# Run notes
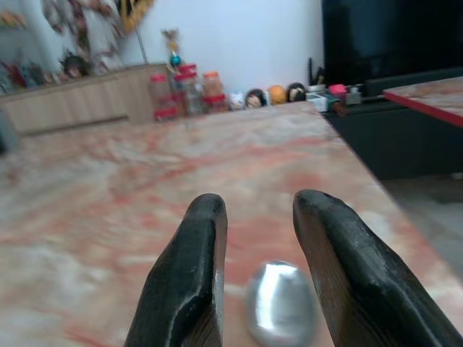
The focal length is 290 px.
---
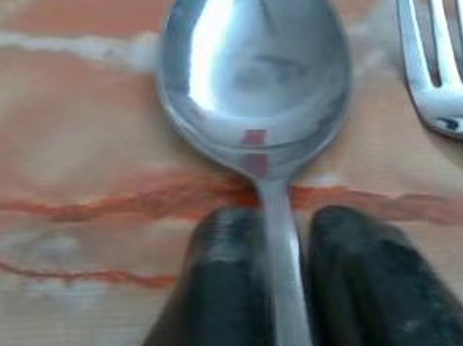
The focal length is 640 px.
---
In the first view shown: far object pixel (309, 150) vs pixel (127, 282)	pixel (309, 150)
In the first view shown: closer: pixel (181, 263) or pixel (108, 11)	pixel (181, 263)
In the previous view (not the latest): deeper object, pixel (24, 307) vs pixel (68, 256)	pixel (68, 256)
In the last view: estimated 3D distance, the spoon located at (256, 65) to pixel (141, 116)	27 millimeters
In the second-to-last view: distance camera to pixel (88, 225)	342 millimeters
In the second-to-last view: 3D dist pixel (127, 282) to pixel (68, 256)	91 millimeters
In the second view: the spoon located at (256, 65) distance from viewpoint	134 millimeters
